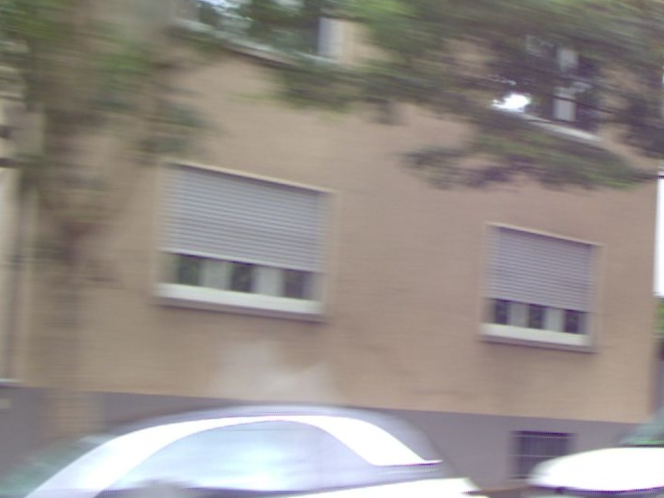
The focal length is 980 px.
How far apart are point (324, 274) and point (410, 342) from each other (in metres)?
1.49

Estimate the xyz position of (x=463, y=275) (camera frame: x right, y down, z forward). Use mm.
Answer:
(1787, 336, 13271)

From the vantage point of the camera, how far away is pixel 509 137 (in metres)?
8.48

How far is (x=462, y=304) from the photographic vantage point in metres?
13.2

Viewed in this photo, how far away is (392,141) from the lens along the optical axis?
12.9 metres

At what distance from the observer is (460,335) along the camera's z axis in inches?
520

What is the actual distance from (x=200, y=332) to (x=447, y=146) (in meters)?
3.47

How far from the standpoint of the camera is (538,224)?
14.0 m

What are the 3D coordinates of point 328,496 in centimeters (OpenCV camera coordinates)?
(-2, 125, 512)

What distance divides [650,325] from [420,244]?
4.55 m

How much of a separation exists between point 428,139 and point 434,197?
2.37 metres

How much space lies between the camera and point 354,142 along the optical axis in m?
12.7

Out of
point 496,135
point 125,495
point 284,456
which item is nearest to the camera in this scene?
point 125,495

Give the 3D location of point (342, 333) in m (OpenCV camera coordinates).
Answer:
(0.15, 1.01, 12.36)

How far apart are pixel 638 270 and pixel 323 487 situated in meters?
10.9

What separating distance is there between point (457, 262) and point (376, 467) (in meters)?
8.10

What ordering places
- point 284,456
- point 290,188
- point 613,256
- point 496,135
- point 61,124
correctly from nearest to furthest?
point 284,456 → point 61,124 → point 496,135 → point 290,188 → point 613,256

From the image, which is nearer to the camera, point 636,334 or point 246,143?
point 246,143

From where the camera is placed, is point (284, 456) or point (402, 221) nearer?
point (284, 456)

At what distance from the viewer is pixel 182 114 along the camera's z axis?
777 cm

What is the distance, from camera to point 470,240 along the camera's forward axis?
13.4 meters

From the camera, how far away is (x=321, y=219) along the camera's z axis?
1233 centimetres

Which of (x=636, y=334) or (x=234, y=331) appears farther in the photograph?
(x=636, y=334)
